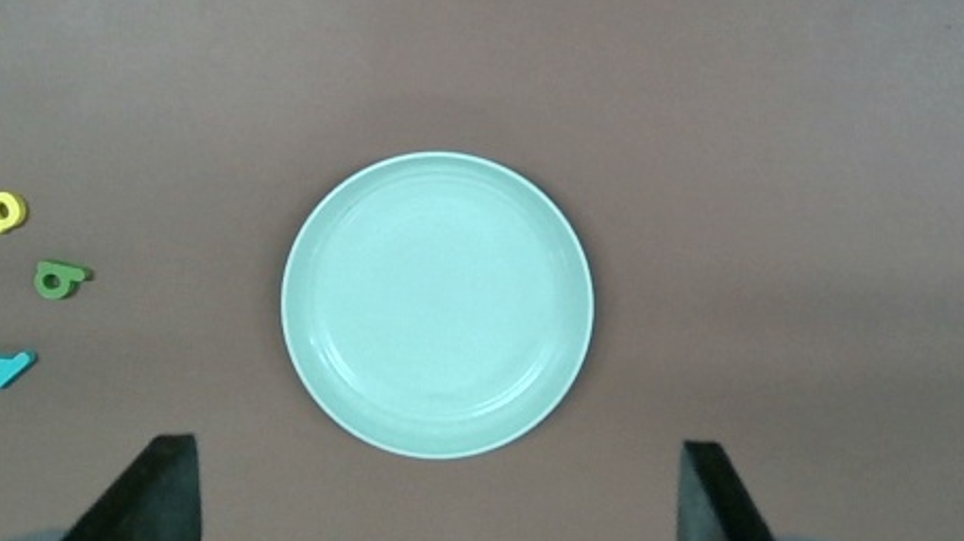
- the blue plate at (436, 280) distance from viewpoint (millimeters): 541
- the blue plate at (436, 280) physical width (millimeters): 199
